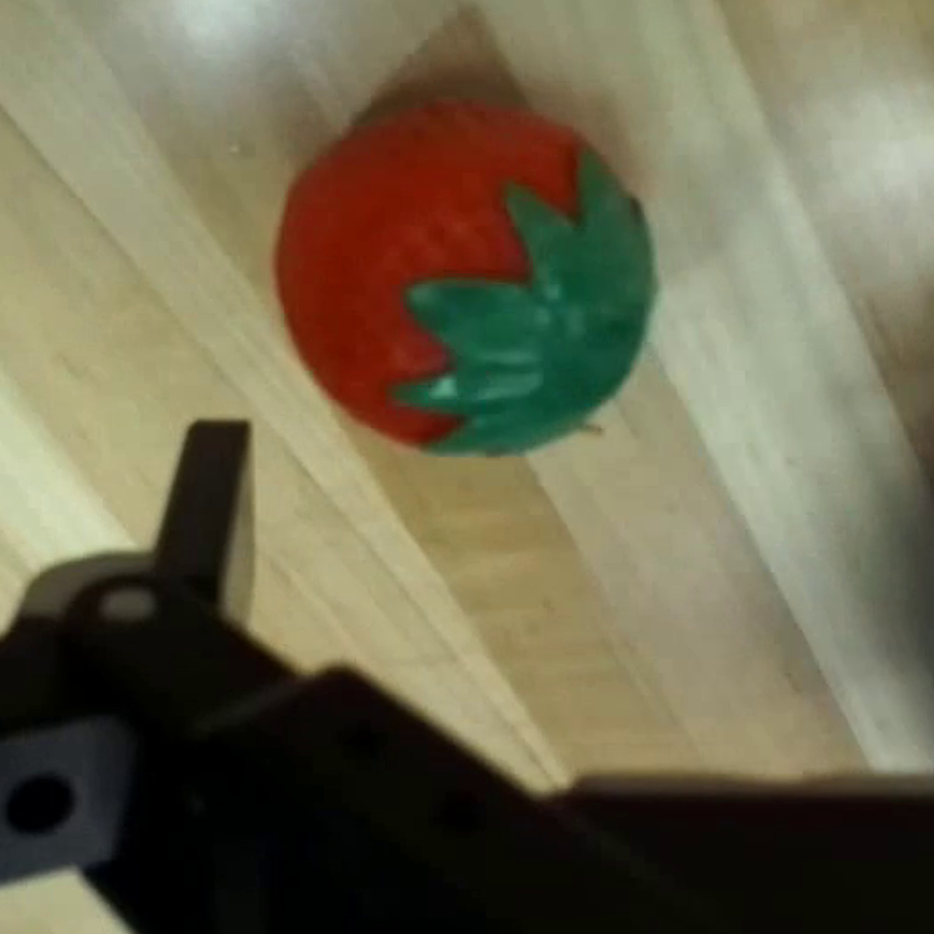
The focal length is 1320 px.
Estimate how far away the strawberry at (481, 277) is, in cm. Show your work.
True size ~ 4.6 cm
Endpoints: (278, 277), (654, 277)
Size in the image = 654 - 278 = 376 px
Distance from the camera = focal length * true size / size in the image = 1320 * 4.6 / 376 = 16.1 cm
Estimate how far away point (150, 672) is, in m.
0.104
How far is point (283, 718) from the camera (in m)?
0.091
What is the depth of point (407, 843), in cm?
8.0
